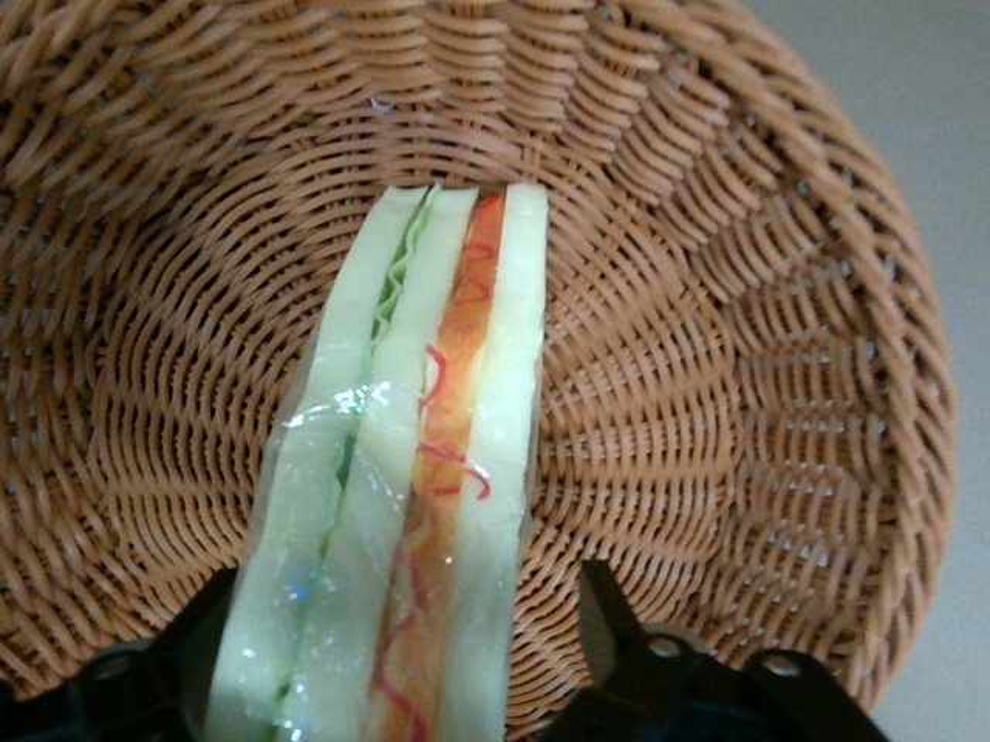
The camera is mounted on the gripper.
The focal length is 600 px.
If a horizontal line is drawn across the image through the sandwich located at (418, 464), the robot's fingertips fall below it.
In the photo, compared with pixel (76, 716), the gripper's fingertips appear higher.
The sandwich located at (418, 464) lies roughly 60 millimetres from the fingertips.
